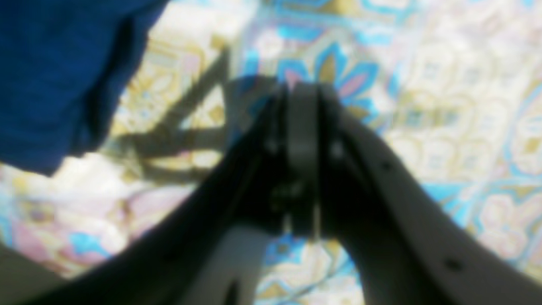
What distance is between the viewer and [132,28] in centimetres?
14.2

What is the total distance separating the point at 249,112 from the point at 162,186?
2.23 inches

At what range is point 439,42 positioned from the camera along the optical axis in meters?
0.181

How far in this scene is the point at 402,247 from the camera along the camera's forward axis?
61 mm

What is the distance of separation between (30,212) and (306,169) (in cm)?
14.6

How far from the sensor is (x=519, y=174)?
244mm

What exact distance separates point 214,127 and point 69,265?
0.101 meters

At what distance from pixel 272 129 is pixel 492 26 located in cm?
16.1

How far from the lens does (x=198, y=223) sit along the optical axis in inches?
2.70

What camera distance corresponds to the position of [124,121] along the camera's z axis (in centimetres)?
16.7

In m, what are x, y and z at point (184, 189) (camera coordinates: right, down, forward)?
(-0.043, 0.018, 0.189)

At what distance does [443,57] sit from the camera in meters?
0.186

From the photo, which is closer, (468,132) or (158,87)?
(158,87)

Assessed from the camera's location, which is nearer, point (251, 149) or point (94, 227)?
point (251, 149)

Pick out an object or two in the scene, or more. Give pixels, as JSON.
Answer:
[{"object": "shirt", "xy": [17, 10]}]

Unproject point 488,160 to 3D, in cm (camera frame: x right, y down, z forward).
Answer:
(14.6, 0.5, 23.0)

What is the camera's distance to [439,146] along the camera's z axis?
215 mm

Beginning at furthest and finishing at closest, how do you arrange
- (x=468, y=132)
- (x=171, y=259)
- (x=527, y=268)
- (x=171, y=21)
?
(x=527, y=268), (x=468, y=132), (x=171, y=21), (x=171, y=259)
